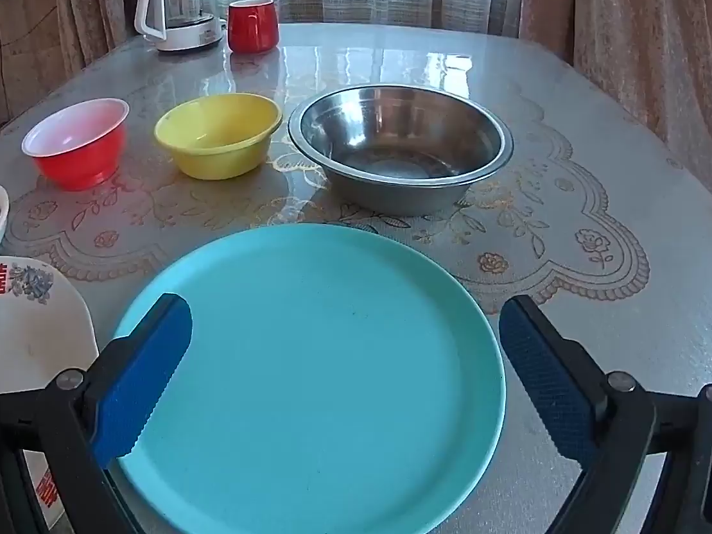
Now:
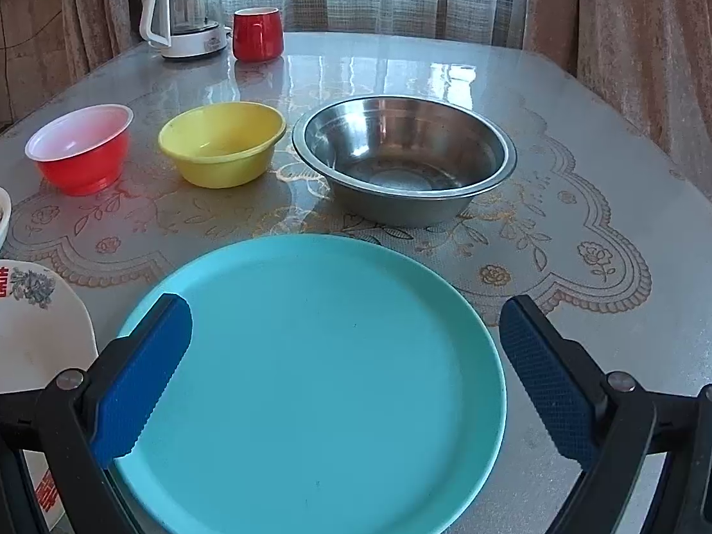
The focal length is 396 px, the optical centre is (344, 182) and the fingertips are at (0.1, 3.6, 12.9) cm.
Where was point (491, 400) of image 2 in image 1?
[490, 388]
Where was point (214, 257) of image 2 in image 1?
[212, 248]
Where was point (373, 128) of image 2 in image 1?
[369, 117]
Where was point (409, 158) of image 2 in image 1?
[406, 147]
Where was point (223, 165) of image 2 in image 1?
[220, 156]
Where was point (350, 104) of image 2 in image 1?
[346, 94]
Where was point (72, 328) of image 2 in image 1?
[71, 323]
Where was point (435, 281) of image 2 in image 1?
[434, 270]
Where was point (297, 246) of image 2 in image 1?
[295, 236]
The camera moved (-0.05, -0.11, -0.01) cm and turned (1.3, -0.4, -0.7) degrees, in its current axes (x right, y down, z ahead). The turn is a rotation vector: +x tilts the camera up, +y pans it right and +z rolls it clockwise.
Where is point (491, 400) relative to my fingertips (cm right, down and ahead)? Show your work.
Match in image 1: (490, 388)
Lens distortion: too large to triangulate
Depth: about 16.5 cm
Right of the camera: about 7.3 cm
Down from the camera: about 10.8 cm
Offset = (right, down, depth) - fingertips = (7.3, 10.8, 16.5) - (0.1, 3.6, 12.9) = (7.2, 7.2, 3.6) cm
Between the fingers? no
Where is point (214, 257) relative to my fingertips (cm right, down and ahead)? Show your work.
Match in image 1: (212, 248)
Lens distortion: small
Without the rotation = (212, 248) rotated by (-1.3, 0.4, 0.7) degrees = (214, 256)
Parallax in y = 256 - 257 = -1 px, too small to triangulate
Depth: about 24.2 cm
Right of the camera: about -8.3 cm
Down from the camera: about 4.8 cm
Offset = (right, down, depth) - fingertips = (-8.3, 4.8, 24.2) - (0.1, 3.6, 12.9) = (-8.4, 1.2, 11.3) cm
Between the fingers? no
